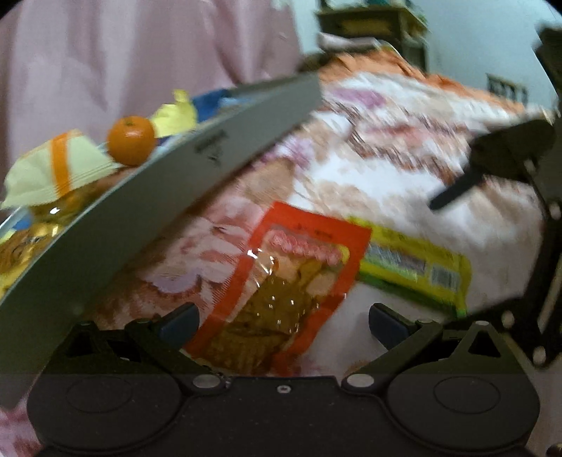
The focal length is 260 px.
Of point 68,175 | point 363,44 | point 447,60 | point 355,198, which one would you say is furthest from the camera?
point 447,60

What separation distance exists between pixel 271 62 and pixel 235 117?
754 mm

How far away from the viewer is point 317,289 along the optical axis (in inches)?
6.27

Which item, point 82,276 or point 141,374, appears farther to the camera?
point 82,276

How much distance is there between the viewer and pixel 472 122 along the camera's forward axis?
0.338m

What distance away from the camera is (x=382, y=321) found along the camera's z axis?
0.118m

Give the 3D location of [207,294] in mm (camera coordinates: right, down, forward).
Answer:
(-48, 33, 158)

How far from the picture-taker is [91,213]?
0.082 meters

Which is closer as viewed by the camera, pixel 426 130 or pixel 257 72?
pixel 426 130

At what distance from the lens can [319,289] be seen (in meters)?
0.160

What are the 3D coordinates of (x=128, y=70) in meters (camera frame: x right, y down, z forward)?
(-0.253, -0.280, 0.301)

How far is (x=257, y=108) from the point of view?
0.154 m

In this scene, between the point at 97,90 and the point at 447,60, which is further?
the point at 447,60

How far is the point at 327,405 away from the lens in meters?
0.051

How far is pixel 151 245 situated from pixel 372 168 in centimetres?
23.1

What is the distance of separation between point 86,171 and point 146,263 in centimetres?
6.8

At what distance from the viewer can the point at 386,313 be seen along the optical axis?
0.116 metres

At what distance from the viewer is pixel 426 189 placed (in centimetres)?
23.6

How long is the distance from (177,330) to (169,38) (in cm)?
52.3

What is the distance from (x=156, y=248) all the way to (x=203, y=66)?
1.741 feet

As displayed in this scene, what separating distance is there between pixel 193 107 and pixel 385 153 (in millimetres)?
267

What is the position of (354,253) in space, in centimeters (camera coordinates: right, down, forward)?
(4.7, 0.7, 17.2)

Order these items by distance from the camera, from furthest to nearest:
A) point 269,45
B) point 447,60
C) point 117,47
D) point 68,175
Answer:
point 447,60 → point 269,45 → point 117,47 → point 68,175
